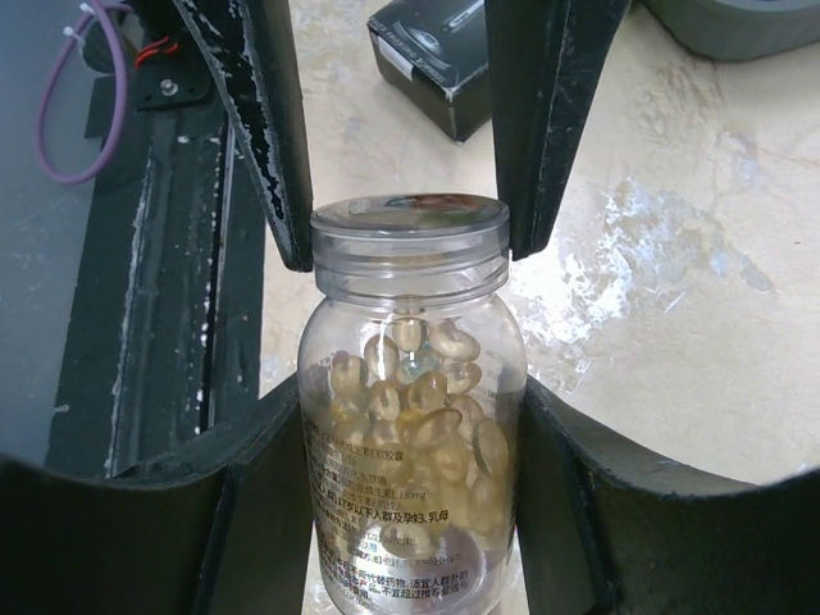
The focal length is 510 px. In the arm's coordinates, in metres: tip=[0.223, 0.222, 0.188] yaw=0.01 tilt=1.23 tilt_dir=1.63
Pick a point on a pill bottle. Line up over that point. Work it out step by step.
Pill bottle: pixel (411, 370)
Where the gripper would land: (415, 375)
Gap right in the image ≈ 0.009 m
Gap up in the image ≈ -0.013 m
Image right, in the arm's axes = (cos(yaw), sin(yaw)) = (cos(0.01), sin(0.01)) = (1.000, 0.010)
Image up, in the arm's axes = (-sin(yaw), cos(yaw)) = (-0.010, 1.000)
Move = gap right * image right + gap up * image up = 0.009 * (1.000, 0.010) + (-0.013) * (-0.010, 1.000) = (0.009, -0.013) m
New position = tip + move = (0.223, 0.222) + (0.009, -0.013) = (0.232, 0.209) m
Length of the move = sqrt(0.009^2 + (-0.013)^2) = 0.016 m
Lined up already (within 0.02 m)? 0.016 < 0.02, so yes
